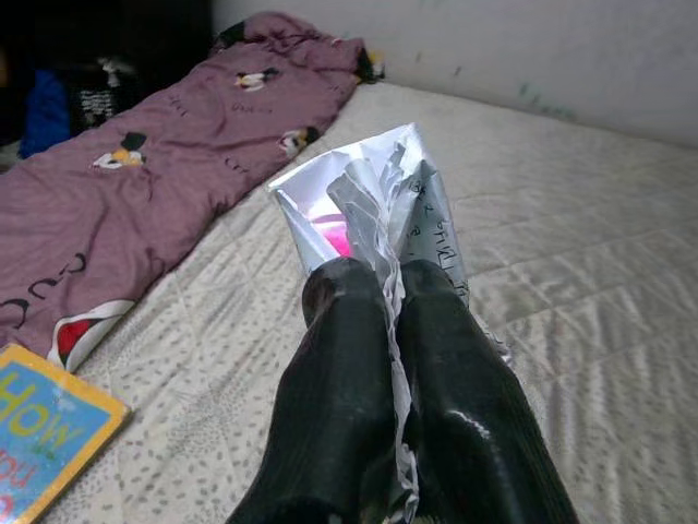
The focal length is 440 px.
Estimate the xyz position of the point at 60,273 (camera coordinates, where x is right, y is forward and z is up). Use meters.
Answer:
(-0.376, 0.584, -0.019)

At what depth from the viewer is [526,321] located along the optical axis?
2.031ft

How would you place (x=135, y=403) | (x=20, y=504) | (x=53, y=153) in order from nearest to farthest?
(x=20, y=504) → (x=135, y=403) → (x=53, y=153)

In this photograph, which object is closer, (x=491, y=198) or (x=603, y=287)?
(x=603, y=287)

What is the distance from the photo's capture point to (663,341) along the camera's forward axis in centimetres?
61.4

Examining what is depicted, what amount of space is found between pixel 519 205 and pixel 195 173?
60.5 centimetres

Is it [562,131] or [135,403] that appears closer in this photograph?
[135,403]

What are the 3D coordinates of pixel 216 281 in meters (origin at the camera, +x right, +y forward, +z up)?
(-0.186, 0.633, -0.032)

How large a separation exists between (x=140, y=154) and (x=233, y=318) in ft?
1.469

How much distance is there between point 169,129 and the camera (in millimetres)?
910

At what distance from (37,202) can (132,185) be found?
0.466ft

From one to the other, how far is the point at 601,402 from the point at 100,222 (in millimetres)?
731

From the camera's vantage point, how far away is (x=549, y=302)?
65.1 cm

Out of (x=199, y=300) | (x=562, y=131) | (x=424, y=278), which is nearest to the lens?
(x=424, y=278)

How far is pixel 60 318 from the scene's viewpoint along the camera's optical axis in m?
0.527

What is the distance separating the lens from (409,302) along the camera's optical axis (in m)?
0.081

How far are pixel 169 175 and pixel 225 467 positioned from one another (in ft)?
1.711

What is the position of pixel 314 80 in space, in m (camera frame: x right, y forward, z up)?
(-0.085, 1.166, 0.469)

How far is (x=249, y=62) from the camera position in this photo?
119.1 cm

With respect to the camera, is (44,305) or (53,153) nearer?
(44,305)

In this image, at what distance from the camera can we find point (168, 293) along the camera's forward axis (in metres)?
0.609

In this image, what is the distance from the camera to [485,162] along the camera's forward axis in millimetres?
976

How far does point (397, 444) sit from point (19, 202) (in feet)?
2.762
